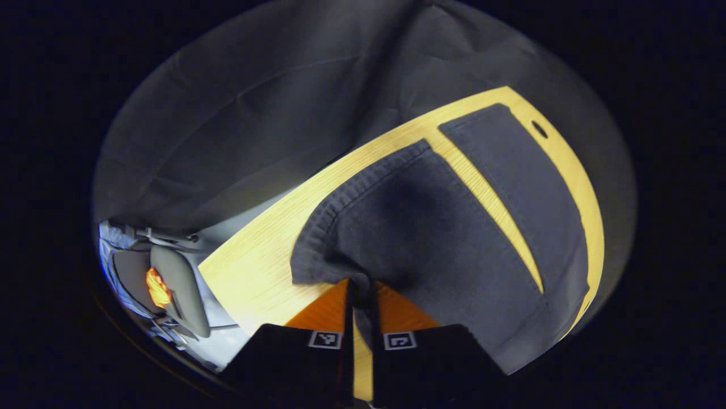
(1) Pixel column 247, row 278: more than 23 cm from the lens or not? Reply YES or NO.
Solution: NO
